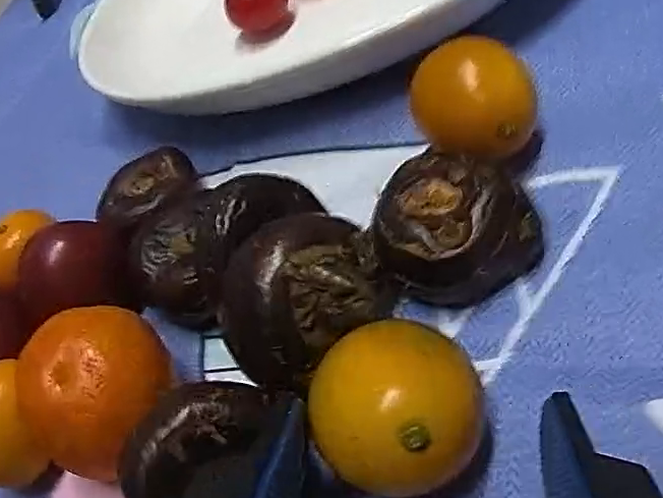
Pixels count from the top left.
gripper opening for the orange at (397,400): 0.035 m
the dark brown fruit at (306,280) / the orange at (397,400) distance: 0.035 m
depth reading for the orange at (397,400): 0.112 m
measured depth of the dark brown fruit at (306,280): 0.132 m
